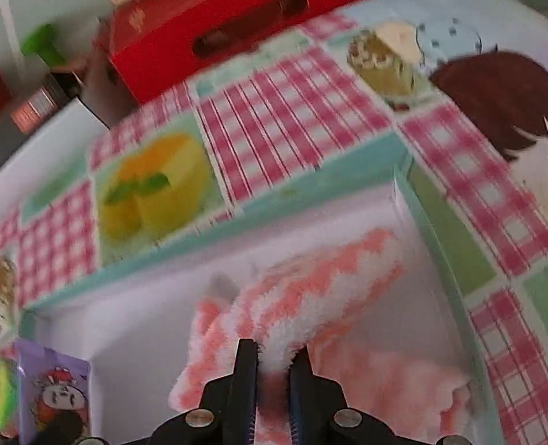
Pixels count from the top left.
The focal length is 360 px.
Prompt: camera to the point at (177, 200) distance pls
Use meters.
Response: Looks like 0.257 m.

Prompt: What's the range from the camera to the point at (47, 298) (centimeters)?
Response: I'd say 22.3 cm.

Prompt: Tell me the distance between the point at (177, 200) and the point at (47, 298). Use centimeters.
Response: Close to 12.5 cm.

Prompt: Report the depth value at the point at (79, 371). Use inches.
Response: It's roughly 7.5 in from the lens.

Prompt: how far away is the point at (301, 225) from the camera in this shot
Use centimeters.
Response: Roughly 20.5 cm.

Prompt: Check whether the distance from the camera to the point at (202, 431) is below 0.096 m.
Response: yes

